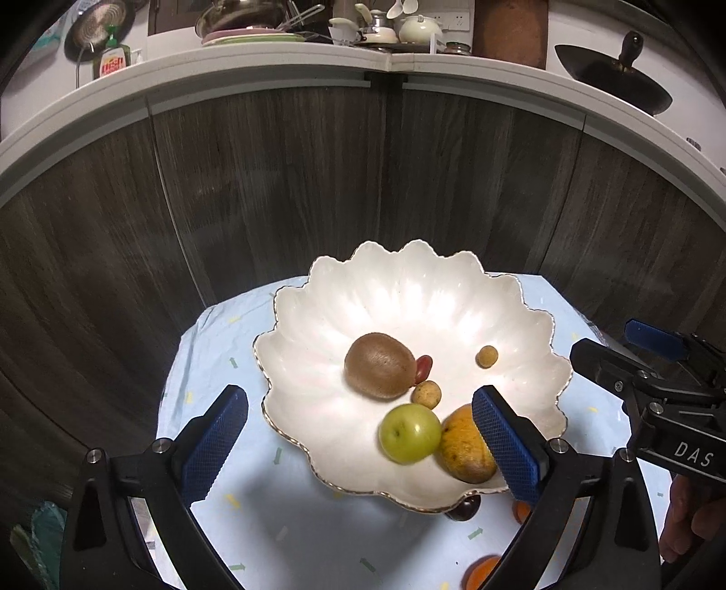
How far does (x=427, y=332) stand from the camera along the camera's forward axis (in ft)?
1.022

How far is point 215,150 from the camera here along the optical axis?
0.977ft

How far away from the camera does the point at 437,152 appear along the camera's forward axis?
0.454 metres

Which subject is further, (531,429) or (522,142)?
(522,142)

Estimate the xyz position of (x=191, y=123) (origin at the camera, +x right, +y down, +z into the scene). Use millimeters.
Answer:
(-214, -236, 249)

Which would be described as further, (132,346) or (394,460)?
(132,346)

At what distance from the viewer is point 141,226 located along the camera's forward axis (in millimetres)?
271

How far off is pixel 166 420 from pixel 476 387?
31.4 cm

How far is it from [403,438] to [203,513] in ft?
0.588

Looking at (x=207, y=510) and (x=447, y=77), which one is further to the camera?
(x=447, y=77)

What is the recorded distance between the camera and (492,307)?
0.295 metres

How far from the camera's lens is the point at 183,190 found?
294mm

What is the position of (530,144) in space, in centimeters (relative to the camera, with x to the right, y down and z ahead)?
(27.1, -26.1, 32.5)

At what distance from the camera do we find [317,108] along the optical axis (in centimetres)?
36.9

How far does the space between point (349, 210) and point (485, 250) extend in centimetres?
28.9

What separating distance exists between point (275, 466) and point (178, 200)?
13.41 inches

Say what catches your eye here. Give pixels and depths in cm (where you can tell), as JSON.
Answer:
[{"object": "mango", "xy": [465, 447], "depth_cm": 17.3}, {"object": "white scalloped bowl", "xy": [409, 254], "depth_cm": 32.5}, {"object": "countertop", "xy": [272, 68]}, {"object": "brown kiwi", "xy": [380, 366], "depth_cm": 22.4}, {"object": "dark fruit", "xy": [465, 508], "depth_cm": 16.1}, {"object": "red grape", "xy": [424, 366], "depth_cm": 25.8}]

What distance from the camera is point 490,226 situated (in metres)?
0.461
